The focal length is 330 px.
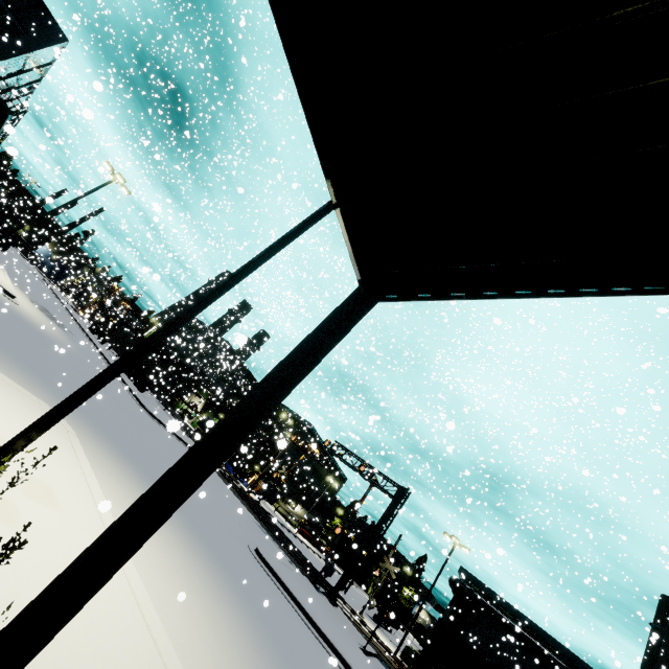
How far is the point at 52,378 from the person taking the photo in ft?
42.5

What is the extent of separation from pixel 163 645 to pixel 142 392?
3985 cm

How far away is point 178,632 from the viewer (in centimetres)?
597

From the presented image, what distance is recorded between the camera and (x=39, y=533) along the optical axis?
4652mm

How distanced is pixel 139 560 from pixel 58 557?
2949mm

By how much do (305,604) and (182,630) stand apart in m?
11.3

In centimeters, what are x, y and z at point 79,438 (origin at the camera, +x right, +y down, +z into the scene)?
(-763, 312, 1003)

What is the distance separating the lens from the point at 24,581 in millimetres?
3805

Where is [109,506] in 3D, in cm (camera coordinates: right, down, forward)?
(-294, 225, 437)

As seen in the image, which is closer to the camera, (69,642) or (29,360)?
(69,642)

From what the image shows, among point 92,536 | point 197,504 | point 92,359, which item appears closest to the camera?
point 92,536

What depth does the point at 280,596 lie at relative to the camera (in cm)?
1400

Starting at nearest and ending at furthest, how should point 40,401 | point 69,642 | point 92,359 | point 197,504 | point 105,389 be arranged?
1. point 69,642
2. point 40,401
3. point 197,504
4. point 105,389
5. point 92,359

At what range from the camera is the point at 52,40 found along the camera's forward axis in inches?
1016

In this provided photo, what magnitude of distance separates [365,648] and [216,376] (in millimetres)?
53947

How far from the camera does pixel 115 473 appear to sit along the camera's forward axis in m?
10.1

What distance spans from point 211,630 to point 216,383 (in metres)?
62.1

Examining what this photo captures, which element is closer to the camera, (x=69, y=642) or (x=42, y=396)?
(x=69, y=642)

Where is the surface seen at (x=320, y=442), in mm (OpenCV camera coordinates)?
(-2761, 21165, 65438)

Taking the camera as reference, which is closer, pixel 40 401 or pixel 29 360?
pixel 40 401

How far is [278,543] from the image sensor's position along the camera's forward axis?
26.7 metres

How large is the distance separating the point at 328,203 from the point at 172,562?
376 inches

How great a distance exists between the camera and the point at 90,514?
6.25 meters
